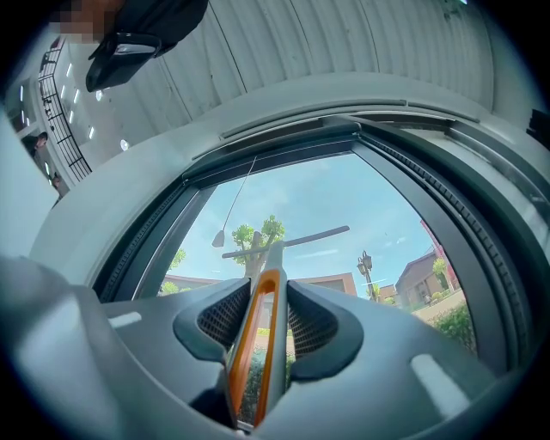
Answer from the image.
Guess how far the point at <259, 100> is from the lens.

90.5 cm

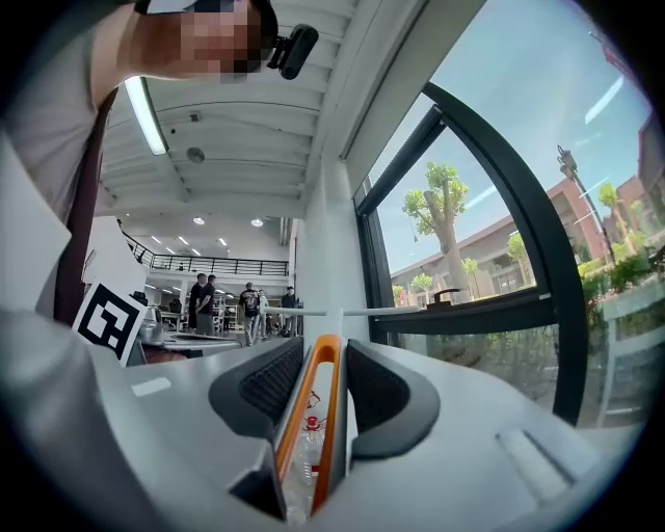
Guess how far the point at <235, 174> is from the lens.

173.1 cm

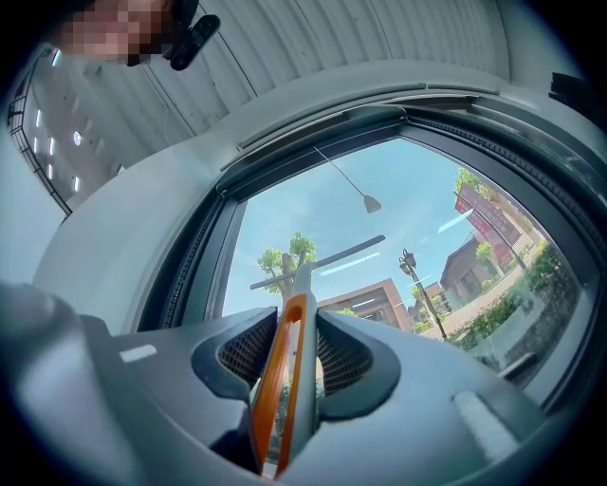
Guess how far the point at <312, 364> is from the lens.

6.2 cm

